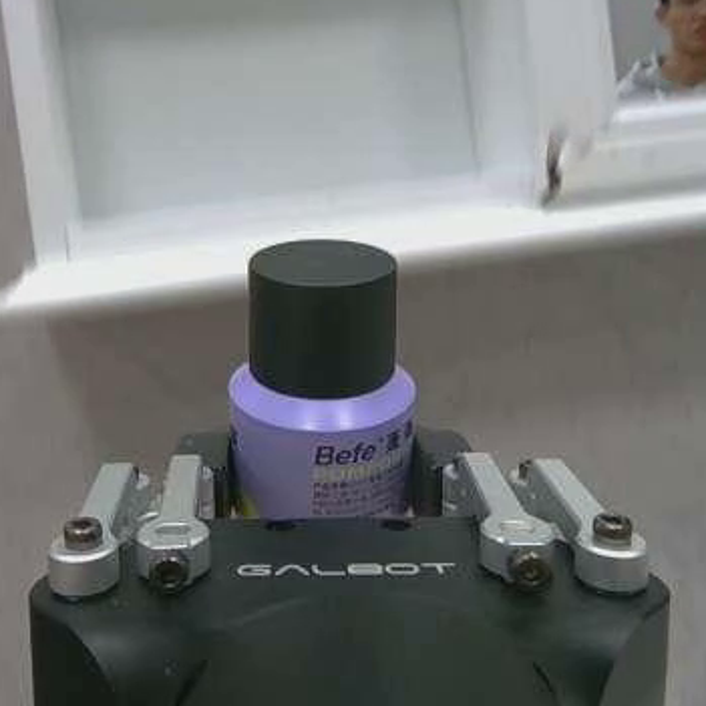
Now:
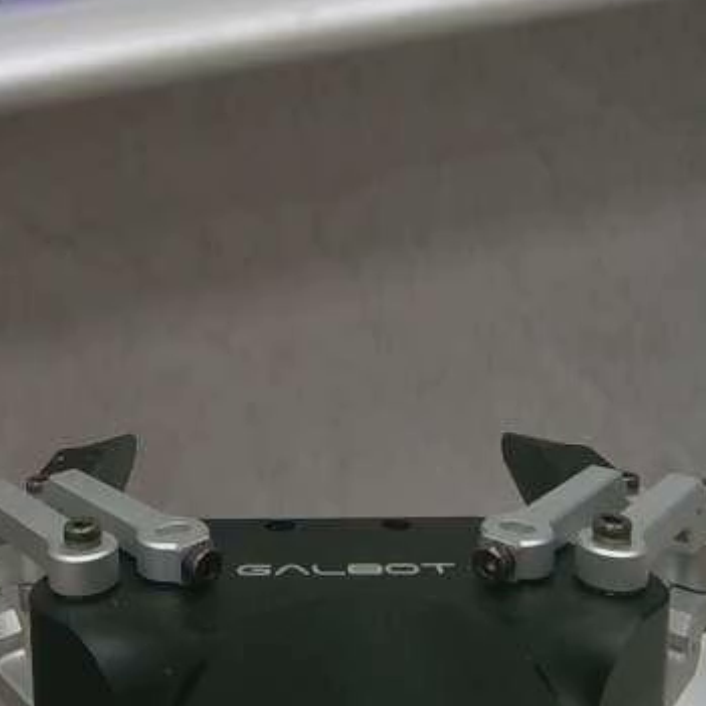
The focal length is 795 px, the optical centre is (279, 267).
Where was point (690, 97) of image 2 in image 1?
out of view
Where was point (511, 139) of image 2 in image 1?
[595, 325]
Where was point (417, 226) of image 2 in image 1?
[505, 399]
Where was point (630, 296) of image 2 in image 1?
[704, 475]
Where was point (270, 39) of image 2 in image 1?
[398, 253]
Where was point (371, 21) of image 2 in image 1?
[484, 241]
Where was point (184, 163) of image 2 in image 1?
hidden
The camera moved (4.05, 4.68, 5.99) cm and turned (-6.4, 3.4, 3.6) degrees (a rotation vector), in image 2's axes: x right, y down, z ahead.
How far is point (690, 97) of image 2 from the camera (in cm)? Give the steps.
Same point in image 1: out of view, so can't triangulate
Depth ≈ 52.9 cm
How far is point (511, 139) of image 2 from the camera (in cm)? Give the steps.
Same point in image 1: (595, 325)
Lens distortion: small
Without the rotation = (595, 325) rotated by (6.4, -3.4, -3.6) degrees = (542, 218)
Parallax in y = 218 - 139 = 79 px
Pixels from centre = 218 - 267 = -49 px
Depth = (focal length × move down - pixels from centre × move ahead) / parallax = (795 × 4.68 - (-49) × 5.99) / 79 = (3720.6 - (-293.51)) / 79 = 4014.11 / 79 = 50.8 cm
